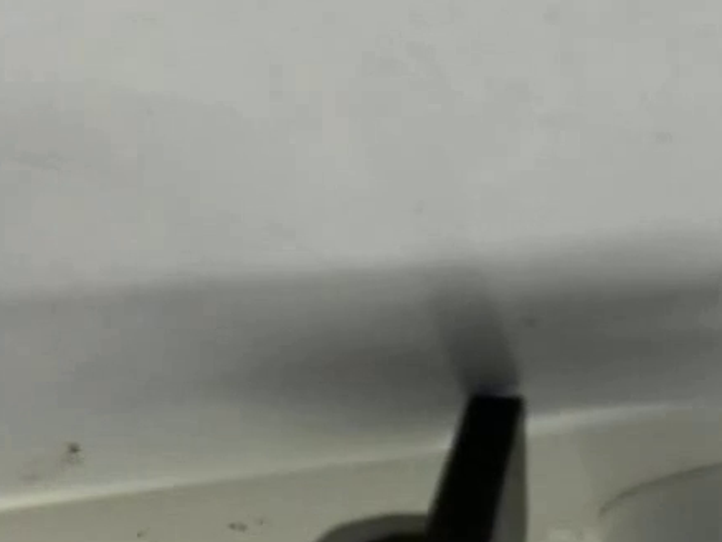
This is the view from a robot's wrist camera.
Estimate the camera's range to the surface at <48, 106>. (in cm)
9.4
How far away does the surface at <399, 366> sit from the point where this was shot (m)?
0.141
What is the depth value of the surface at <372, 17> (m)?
0.088
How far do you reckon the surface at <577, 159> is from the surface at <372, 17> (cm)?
2.7
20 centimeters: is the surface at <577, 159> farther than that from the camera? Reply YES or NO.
NO
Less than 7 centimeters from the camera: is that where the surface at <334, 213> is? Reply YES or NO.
NO
